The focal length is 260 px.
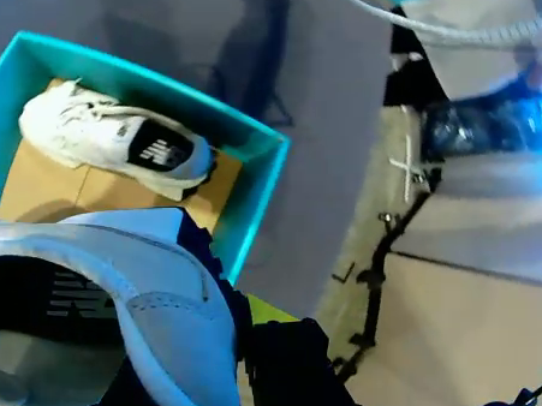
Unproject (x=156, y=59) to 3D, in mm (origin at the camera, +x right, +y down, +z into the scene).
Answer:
(-175, -234, 332)

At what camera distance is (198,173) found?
0.833 feet

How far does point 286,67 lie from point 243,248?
34.3 centimetres

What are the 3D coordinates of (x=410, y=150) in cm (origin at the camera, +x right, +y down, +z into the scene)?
(104.9, -37.2, 166.0)

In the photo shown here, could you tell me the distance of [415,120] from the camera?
1721mm

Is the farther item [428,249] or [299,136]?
[428,249]

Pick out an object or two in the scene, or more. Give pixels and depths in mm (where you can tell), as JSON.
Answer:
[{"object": "white shoe", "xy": [72, 326]}, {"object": "teal shoebox", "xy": [251, 207], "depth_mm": 268}]

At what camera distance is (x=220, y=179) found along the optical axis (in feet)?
1.221

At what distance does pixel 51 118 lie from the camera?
0.687 feet

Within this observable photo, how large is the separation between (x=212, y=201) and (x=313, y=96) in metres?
0.267

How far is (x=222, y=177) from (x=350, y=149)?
0.844ft

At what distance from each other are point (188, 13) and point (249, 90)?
7.57 inches

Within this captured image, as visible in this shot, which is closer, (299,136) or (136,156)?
(136,156)

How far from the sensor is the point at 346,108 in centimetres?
47.1

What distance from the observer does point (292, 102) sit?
0.423m

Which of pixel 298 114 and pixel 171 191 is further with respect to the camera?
pixel 298 114

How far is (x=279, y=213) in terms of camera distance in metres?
0.417

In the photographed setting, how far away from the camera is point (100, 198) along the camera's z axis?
30.3cm
